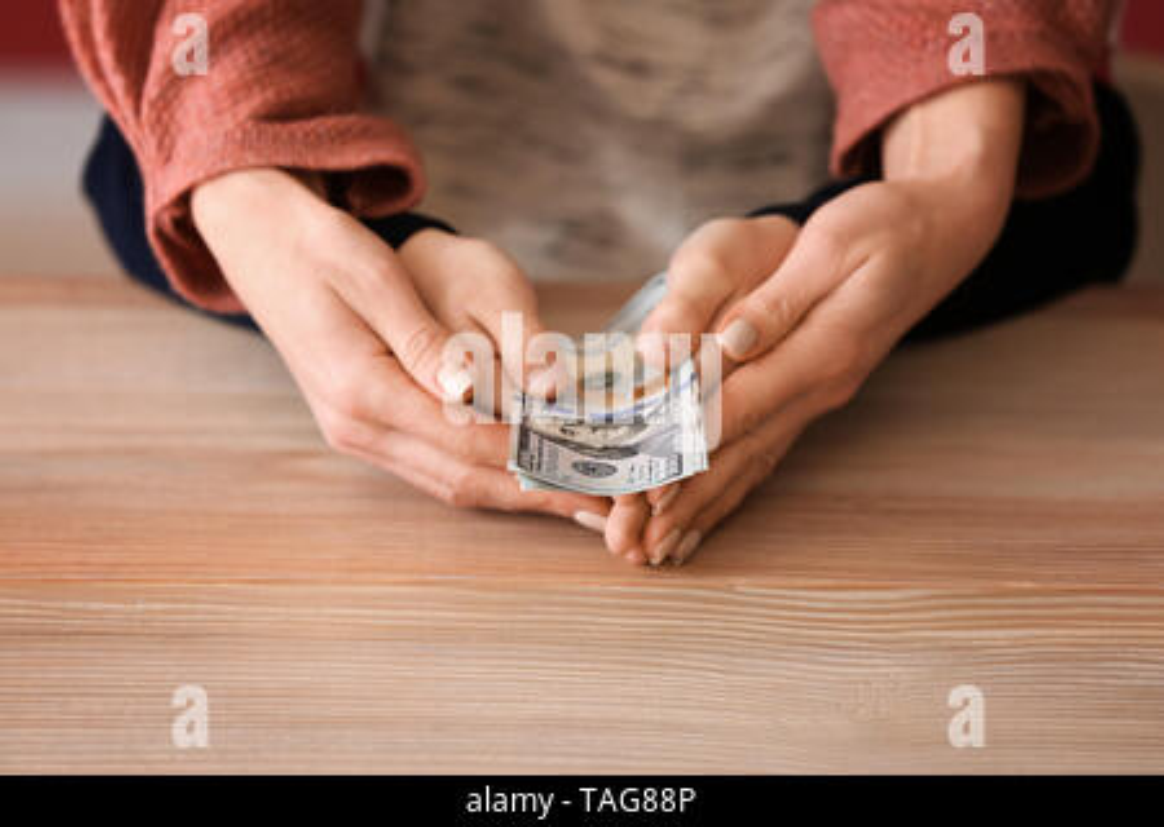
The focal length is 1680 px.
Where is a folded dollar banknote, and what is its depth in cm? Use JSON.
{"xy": [611, 417], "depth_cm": 56.9}
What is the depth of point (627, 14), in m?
0.759
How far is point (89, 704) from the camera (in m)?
0.524
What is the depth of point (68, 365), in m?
0.648
